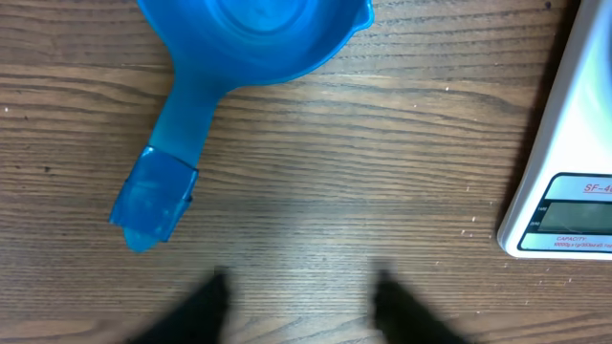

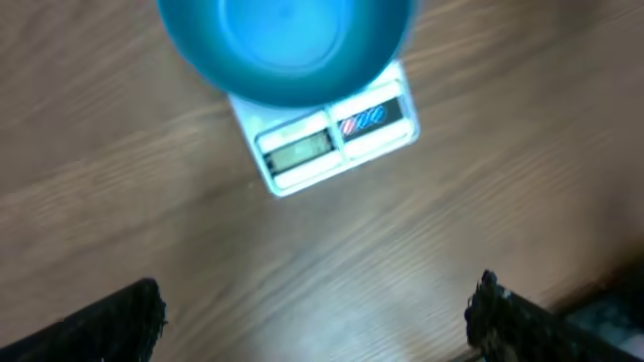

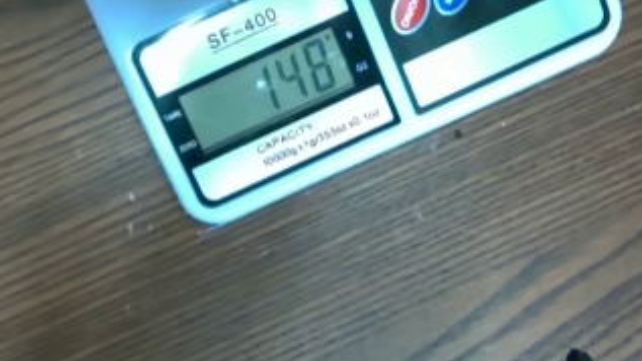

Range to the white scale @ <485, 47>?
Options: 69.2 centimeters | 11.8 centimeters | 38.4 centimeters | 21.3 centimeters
21.3 centimeters
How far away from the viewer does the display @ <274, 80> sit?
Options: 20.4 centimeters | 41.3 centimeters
20.4 centimeters
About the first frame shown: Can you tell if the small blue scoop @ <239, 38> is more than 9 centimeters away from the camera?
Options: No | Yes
Yes
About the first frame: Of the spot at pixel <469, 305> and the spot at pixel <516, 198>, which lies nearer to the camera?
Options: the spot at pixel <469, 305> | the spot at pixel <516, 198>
the spot at pixel <516, 198>
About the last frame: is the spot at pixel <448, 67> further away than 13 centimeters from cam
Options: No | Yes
Yes
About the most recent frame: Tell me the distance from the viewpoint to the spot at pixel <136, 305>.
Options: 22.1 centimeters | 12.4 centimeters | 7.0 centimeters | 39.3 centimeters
22.1 centimeters
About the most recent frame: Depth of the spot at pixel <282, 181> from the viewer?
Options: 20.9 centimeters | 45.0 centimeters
20.9 centimeters
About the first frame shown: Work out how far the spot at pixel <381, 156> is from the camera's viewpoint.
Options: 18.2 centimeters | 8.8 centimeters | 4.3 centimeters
18.2 centimeters
